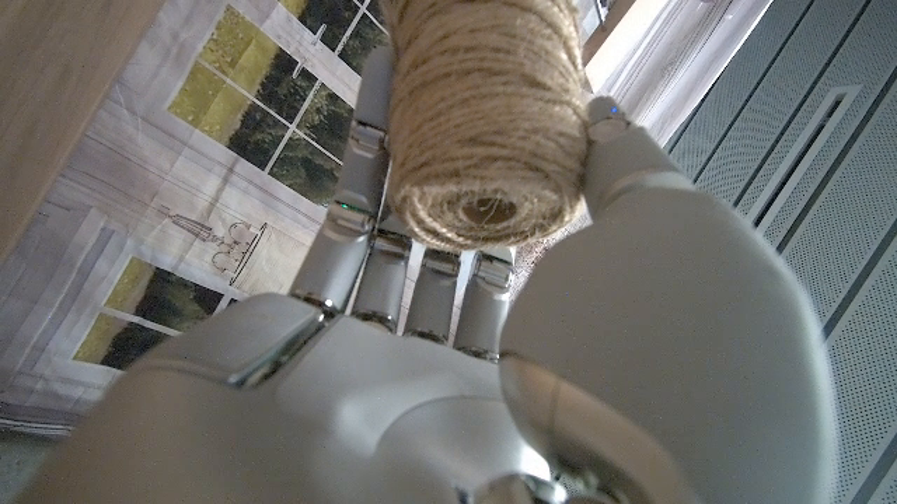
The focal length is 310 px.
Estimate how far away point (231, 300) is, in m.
0.506
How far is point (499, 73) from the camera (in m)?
0.081
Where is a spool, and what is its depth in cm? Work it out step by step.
Position in the image: (487, 105)
Edges: (390, 126), (587, 120)
Apparent span = sqrt((587 - 390)^2 + (126 - 120)^2) = 197 px
Actual span: about 5.5 cm
Depth = focal length * actual span / apparent span = 310 * 5.5 / 197 = 8.7 cm
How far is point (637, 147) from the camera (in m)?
0.080
